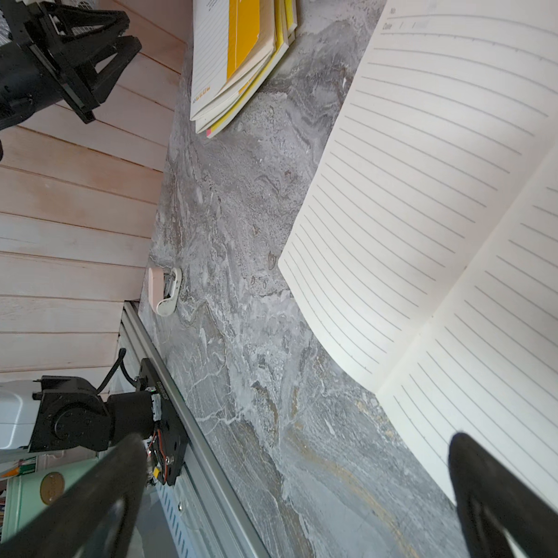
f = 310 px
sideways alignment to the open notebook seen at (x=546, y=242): Right 4.2 in
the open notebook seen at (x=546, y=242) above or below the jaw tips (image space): Above
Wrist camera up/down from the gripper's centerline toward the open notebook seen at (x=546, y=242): Up
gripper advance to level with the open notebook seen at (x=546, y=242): 2.6 in
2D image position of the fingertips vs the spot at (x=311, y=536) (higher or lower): Higher
